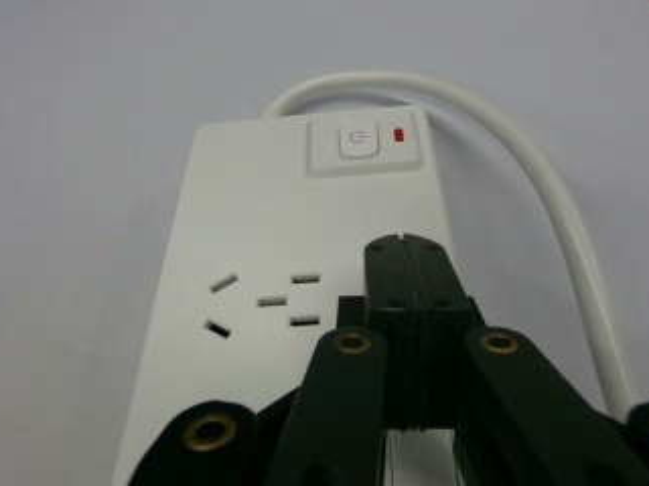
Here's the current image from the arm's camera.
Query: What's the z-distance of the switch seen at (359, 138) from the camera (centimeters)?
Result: 14.8 centimeters
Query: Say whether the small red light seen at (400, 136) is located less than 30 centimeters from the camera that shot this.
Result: yes
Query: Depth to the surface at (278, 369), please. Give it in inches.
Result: 4.3 inches
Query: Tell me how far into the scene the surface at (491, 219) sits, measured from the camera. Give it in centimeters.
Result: 15.6 centimeters
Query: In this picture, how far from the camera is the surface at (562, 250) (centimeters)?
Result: 14.0 centimeters
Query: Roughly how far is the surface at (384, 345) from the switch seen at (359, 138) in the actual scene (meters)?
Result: 0.095 meters
